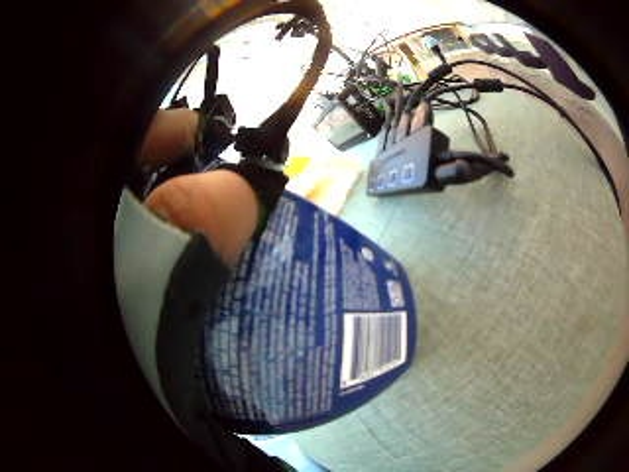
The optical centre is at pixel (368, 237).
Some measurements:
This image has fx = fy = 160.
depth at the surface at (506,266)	3 in.
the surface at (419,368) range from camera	3 in.
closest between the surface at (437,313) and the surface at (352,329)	The surface at (352,329).
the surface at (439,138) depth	3 in.
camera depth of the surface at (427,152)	3 in.
